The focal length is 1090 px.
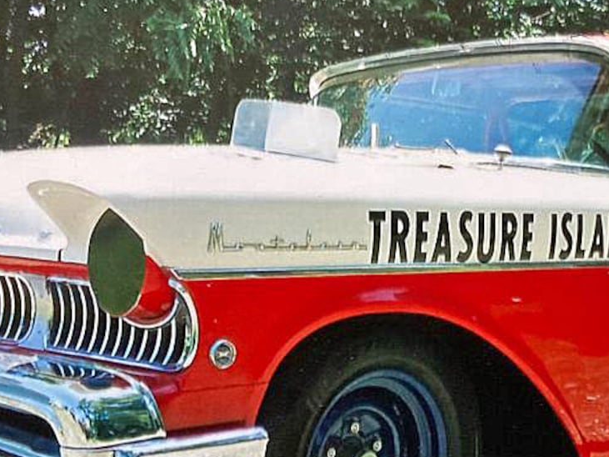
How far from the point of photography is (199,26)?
540 inches

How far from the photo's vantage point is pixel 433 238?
264cm

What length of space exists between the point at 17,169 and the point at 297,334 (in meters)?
0.94

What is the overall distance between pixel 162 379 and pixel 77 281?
1.21 feet

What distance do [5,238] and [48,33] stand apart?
12528mm

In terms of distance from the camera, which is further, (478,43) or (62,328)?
(478,43)

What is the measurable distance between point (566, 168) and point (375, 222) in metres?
0.93

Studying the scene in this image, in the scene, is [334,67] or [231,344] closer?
[231,344]

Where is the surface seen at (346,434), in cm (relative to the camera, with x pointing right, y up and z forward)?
(10, -50, 265)

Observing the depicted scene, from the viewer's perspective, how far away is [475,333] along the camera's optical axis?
8.99 ft

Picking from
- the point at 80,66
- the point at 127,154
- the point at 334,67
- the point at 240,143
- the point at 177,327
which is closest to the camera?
the point at 177,327

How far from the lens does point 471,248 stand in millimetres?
2711

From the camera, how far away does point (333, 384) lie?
98.7 inches

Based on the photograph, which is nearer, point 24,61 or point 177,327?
point 177,327

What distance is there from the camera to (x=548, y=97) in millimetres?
3408

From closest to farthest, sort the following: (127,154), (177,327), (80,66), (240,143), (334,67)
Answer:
1. (177,327)
2. (127,154)
3. (240,143)
4. (334,67)
5. (80,66)

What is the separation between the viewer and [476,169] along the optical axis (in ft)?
10.1

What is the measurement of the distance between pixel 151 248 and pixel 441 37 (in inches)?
580

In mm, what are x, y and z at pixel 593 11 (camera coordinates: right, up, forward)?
(4738, 3568, 17660)

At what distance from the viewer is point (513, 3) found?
16.3 metres

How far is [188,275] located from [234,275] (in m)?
0.10

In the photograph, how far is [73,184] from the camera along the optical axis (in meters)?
2.27

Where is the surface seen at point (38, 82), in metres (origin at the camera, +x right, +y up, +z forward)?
(-3.51, 1.94, 15.07)
